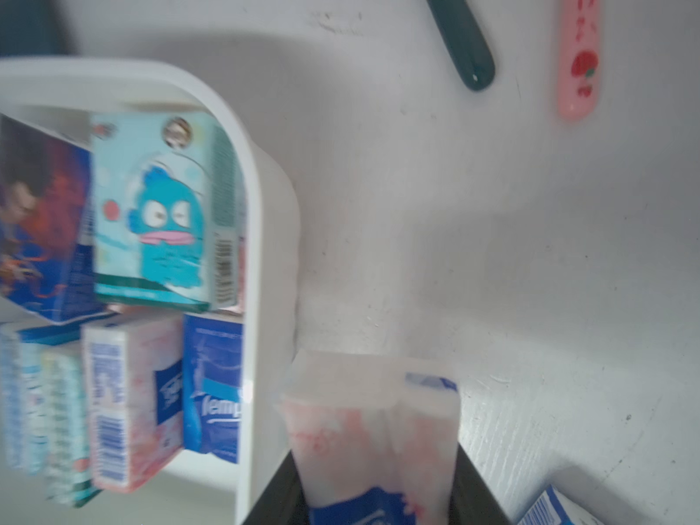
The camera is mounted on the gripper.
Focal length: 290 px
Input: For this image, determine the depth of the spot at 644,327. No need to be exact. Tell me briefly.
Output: Somewhere near 13 centimetres.
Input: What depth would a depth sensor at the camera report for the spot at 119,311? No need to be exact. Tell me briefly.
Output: Depth: 14 centimetres.
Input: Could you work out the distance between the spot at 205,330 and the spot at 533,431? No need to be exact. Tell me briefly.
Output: Roughly 17 centimetres in a straight line.
